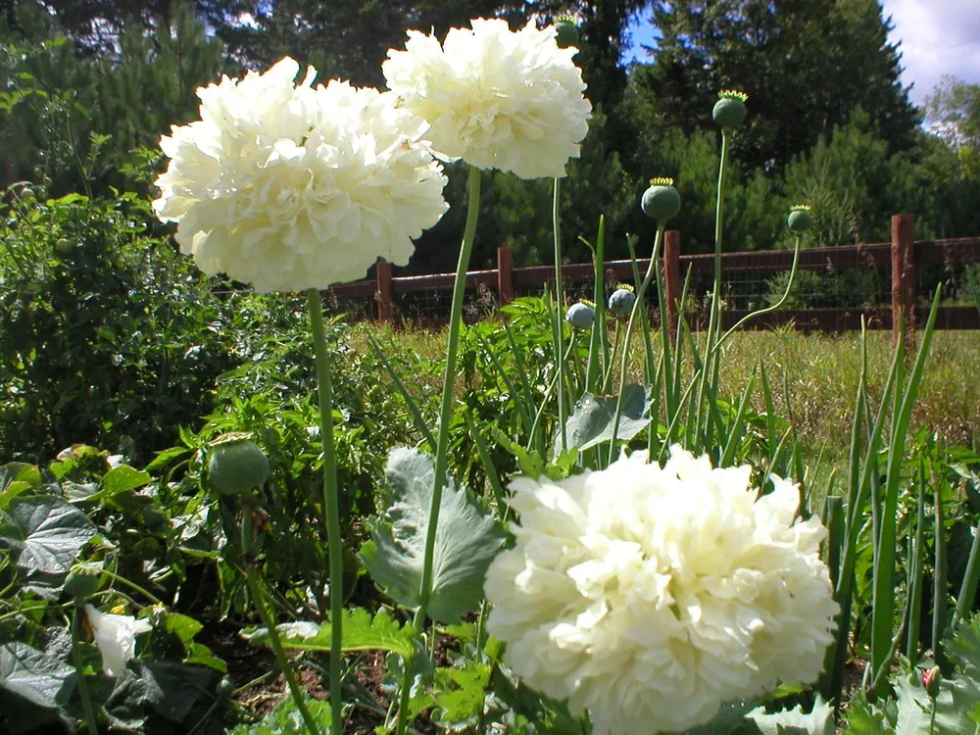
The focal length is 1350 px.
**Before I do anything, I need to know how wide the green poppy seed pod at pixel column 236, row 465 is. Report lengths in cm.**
3.0 cm

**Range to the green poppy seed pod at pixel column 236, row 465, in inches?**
26.6 in

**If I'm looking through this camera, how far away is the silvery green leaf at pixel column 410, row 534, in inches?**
30.4 in

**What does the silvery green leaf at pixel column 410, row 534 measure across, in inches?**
3.9 in

